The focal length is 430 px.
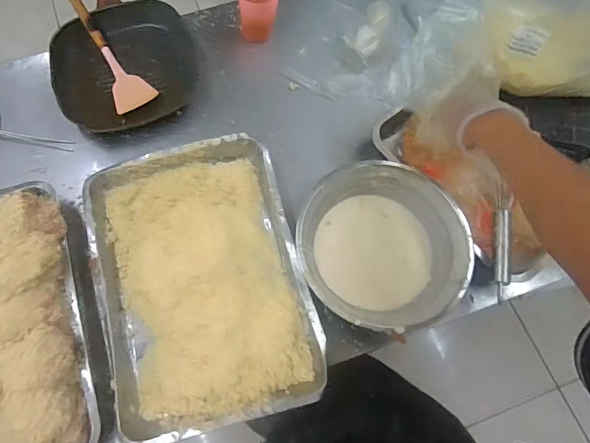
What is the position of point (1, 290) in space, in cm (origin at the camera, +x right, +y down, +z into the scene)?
(-36.3, 8.6, 49.9)

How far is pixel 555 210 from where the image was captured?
44.5 centimetres

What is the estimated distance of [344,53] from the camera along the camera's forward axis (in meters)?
0.768

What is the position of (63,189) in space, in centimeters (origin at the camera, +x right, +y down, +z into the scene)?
(-37.9, -5.2, 65.8)

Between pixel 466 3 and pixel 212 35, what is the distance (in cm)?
42.1

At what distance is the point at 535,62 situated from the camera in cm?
67.0

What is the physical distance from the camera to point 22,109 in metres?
0.673

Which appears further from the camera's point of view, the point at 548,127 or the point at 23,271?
the point at 548,127

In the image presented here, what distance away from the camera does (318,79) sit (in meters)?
0.747

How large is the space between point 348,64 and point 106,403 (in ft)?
2.172

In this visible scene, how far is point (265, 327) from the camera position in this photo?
1.969 ft

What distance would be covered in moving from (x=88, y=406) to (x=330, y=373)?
1.149 ft

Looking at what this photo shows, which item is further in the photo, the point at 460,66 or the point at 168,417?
the point at 460,66

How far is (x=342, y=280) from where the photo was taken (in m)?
0.648

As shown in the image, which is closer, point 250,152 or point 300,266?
point 300,266

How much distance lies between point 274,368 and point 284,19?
61.7 centimetres

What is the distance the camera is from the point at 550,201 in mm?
448

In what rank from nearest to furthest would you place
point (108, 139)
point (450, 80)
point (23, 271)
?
point (23, 271), point (450, 80), point (108, 139)

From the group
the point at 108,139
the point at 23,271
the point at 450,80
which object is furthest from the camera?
the point at 108,139

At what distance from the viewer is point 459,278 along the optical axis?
1.954 ft

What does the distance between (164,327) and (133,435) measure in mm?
132

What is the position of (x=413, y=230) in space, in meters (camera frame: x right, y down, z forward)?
(0.178, 0.012, 0.674)

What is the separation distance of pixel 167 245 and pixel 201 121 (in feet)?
0.753
